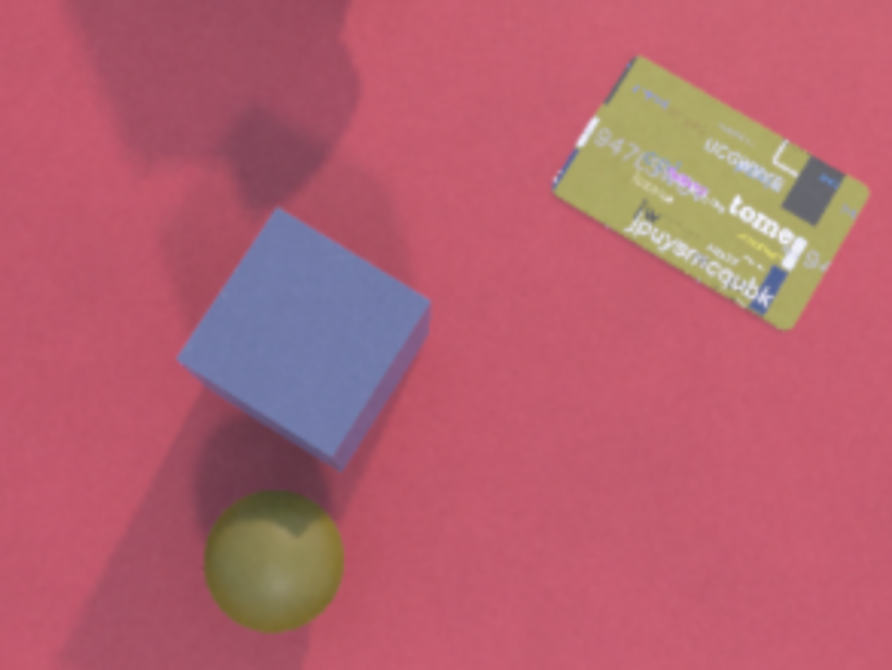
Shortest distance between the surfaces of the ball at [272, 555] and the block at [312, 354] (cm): 1.2
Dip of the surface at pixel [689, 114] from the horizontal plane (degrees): 0
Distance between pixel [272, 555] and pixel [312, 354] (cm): 5.5
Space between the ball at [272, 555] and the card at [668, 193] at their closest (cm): 12.2
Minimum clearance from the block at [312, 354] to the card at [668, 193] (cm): 5.9
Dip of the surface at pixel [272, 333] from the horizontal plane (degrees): 0
